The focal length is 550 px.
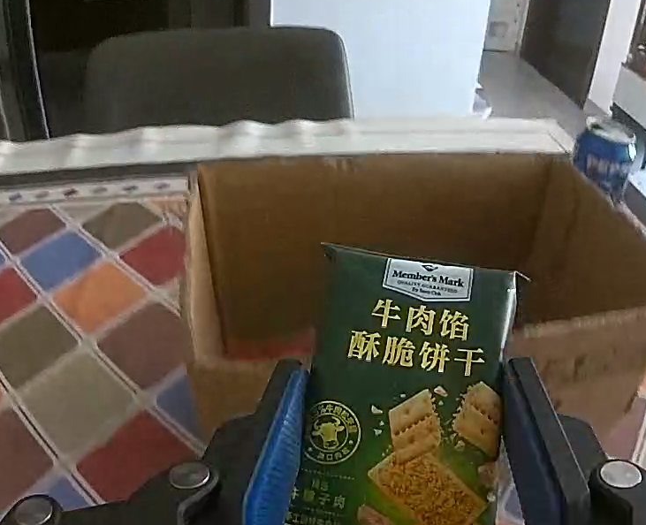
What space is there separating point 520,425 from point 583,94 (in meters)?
3.102

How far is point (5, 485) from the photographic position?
291mm

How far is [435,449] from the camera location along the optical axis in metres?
0.109

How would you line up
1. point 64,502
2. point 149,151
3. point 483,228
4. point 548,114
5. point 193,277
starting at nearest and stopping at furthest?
point 193,277, point 64,502, point 483,228, point 149,151, point 548,114

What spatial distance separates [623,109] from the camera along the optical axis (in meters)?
2.230

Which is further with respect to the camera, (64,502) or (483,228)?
(483,228)

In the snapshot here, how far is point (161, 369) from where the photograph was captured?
0.376 metres

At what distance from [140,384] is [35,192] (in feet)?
1.052

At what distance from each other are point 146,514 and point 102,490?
27.4 centimetres

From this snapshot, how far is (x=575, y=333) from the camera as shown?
0.686 ft

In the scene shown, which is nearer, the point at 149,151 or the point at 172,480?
the point at 172,480

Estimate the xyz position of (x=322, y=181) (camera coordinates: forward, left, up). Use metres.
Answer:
(0.310, 0.001, 0.046)

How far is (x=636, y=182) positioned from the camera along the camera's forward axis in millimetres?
2041

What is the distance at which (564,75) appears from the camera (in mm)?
2947

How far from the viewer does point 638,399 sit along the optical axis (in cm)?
34.9

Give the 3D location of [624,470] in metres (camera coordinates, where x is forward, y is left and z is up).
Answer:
(0.074, -0.048, -0.035)

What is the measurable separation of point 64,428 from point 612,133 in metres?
0.527

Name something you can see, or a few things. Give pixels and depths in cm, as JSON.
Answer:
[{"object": "dark green cracker packet", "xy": [410, 422], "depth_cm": 11.3}]
